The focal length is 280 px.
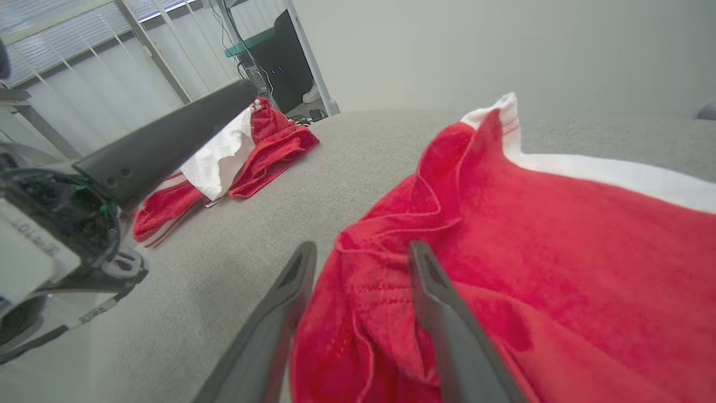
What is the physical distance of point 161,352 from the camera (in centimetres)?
20.4

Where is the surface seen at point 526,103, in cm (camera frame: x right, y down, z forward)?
(35.0, -25.1, 56.5)

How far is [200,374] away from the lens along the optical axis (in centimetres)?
17.4

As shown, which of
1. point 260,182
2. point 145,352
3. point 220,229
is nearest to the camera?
point 145,352

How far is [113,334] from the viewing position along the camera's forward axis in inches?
9.83

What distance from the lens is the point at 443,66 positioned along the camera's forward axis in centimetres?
64.3

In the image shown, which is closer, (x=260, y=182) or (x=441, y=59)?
(x=260, y=182)

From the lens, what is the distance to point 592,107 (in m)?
0.488

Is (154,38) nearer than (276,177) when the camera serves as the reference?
No

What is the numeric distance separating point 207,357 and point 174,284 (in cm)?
11.4

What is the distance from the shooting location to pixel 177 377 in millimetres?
181

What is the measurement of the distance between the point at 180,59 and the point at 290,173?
9.834 ft

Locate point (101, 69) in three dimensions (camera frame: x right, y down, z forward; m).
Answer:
(-2.104, -1.279, 2.177)

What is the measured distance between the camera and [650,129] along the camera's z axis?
19.8cm

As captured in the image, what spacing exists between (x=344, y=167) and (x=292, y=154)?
9.5 cm

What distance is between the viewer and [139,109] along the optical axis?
7.929 ft

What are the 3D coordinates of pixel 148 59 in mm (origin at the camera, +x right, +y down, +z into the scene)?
(-1820, -1437, 2338)

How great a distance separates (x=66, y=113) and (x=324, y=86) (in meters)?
2.551

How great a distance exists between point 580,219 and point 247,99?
15.9 centimetres

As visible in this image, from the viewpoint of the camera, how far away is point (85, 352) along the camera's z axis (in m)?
0.252

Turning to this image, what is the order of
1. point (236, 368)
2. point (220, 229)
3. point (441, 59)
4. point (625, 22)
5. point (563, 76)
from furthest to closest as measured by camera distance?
point (441, 59), point (563, 76), point (625, 22), point (220, 229), point (236, 368)

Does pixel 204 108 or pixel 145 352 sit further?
pixel 145 352

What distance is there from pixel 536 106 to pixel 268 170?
1.798ft
